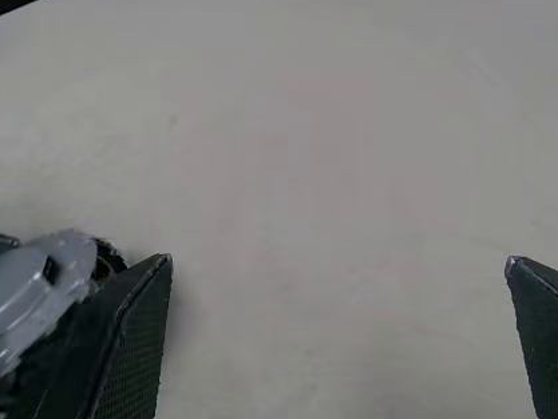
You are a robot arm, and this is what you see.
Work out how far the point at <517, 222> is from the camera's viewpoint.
I'd say 9 in.
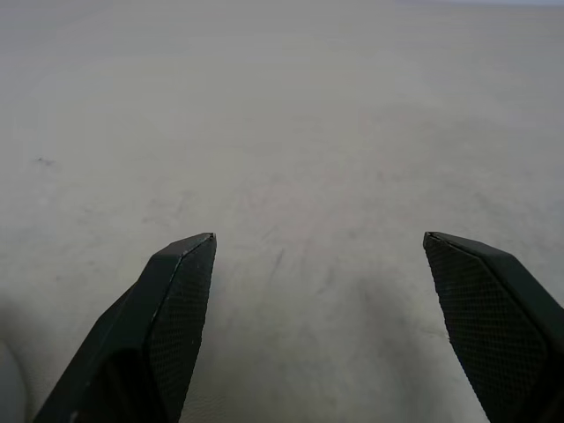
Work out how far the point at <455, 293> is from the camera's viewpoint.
I'd say 3 in.
